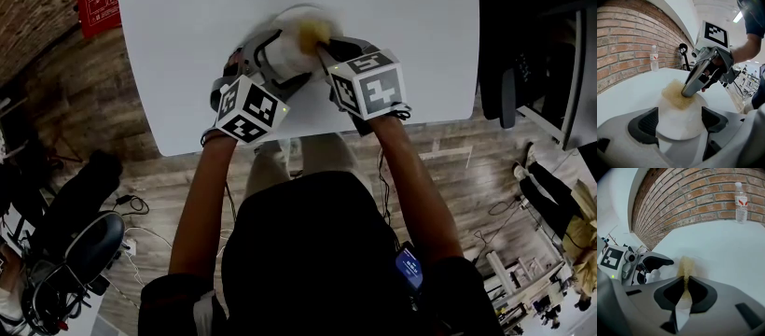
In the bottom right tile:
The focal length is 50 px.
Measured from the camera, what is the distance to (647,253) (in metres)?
0.146

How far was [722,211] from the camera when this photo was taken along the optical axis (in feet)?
0.659

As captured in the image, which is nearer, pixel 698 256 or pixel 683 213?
pixel 698 256

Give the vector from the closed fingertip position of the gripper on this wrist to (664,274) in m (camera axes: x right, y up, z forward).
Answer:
(-0.069, -0.032, 0.066)

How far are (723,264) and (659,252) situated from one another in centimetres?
32.6

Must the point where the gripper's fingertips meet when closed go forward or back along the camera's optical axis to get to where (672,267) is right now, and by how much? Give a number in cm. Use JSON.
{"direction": "forward", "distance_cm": 7.4}

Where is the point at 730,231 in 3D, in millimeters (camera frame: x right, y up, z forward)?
(224, 98, 154)

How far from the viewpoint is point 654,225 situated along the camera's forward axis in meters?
0.667

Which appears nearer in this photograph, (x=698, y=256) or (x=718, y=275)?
(x=718, y=275)

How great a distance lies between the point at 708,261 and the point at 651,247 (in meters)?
1.871

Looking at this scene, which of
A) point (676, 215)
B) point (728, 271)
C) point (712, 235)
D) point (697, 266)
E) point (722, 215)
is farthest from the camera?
point (676, 215)

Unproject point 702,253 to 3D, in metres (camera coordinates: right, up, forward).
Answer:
(0.073, -0.004, 0.158)

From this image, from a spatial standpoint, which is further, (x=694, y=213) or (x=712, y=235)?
(x=694, y=213)

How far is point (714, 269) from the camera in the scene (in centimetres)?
10.6

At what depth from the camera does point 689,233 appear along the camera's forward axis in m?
0.301

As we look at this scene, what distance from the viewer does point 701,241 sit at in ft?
0.658

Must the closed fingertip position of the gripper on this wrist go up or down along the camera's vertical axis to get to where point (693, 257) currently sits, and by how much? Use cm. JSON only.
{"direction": "up", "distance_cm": 3.3}

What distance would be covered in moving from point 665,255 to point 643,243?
7.995 ft

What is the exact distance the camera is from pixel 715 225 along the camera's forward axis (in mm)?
236

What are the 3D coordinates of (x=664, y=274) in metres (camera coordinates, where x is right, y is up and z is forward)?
(-0.062, -0.084, 0.172)

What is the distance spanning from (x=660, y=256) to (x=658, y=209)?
57.1cm

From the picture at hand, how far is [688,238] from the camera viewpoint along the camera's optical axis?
26.4 cm

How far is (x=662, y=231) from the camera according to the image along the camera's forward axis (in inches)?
27.14

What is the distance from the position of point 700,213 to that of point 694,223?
10.6 centimetres

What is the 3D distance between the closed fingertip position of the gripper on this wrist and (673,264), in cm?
8.6

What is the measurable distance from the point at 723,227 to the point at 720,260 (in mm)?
210

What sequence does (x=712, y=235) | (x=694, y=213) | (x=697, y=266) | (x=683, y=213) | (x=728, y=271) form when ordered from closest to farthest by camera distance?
(x=728, y=271) < (x=697, y=266) < (x=712, y=235) < (x=694, y=213) < (x=683, y=213)
